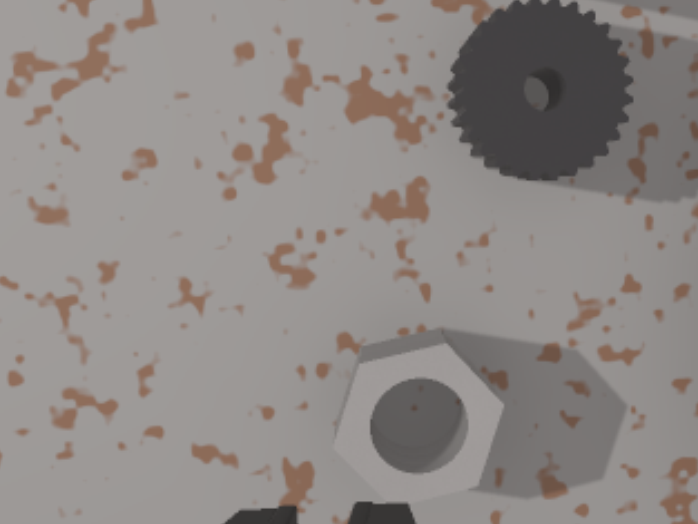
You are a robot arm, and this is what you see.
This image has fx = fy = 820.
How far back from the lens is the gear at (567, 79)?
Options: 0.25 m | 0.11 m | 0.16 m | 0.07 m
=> 0.16 m
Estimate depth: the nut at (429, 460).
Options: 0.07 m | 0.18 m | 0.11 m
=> 0.18 m
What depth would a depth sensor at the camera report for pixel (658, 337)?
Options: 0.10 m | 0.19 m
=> 0.19 m
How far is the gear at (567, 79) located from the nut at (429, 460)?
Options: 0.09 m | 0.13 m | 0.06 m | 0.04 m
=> 0.09 m
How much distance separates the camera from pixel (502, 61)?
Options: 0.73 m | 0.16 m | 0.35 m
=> 0.16 m
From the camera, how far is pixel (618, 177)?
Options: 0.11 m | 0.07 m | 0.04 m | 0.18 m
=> 0.18 m
